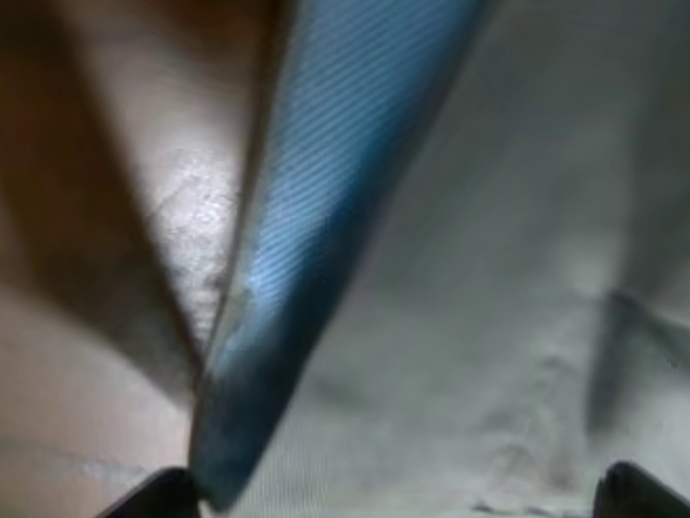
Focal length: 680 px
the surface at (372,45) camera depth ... 3 inches
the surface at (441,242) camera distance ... 4 inches
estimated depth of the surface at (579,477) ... 5 inches
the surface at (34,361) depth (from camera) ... 4 inches
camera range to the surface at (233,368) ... 4 inches
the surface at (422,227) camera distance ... 4 inches
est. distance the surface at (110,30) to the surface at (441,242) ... 2 inches
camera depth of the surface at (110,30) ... 3 inches
